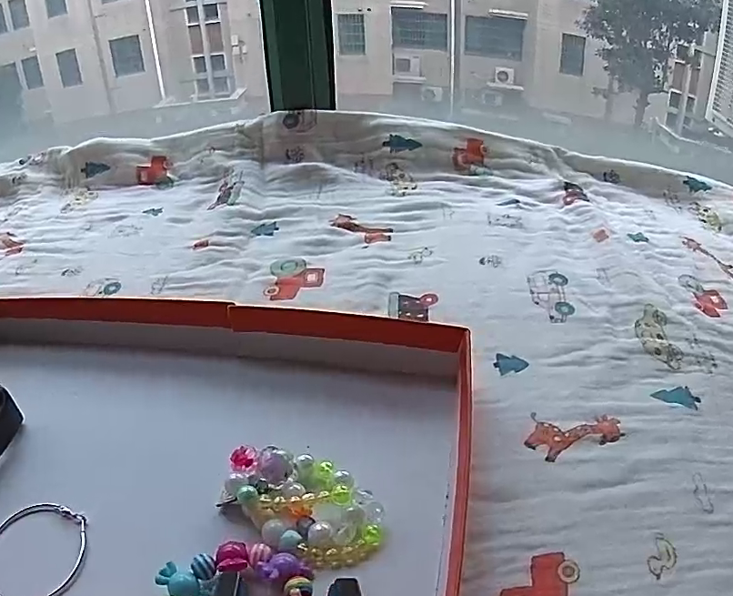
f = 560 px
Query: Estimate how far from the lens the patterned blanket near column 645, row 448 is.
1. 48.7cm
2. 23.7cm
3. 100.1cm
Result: 2
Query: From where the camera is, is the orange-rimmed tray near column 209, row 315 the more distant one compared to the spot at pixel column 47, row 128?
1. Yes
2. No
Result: 2
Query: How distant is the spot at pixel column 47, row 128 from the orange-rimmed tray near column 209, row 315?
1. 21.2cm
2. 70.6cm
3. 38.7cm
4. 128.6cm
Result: 3
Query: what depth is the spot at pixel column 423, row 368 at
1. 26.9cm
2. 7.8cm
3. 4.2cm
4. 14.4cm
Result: 1
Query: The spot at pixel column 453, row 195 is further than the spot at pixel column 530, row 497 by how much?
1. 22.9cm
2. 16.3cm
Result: 1
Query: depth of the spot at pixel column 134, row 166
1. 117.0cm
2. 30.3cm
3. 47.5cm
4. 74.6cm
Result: 3
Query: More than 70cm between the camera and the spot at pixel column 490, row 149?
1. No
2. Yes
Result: 1
